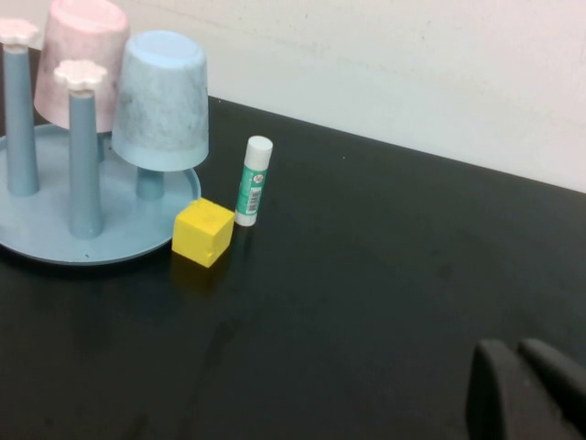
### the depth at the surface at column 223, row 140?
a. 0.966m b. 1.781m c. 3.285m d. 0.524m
d. 0.524m

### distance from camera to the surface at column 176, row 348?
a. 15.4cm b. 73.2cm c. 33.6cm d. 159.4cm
c. 33.6cm

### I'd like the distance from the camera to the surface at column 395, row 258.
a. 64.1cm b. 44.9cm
b. 44.9cm

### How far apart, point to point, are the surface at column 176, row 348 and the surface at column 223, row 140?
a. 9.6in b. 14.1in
a. 9.6in

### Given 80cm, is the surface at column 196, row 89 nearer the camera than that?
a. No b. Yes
b. Yes

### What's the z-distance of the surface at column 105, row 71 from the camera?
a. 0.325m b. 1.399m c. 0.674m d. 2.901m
a. 0.325m

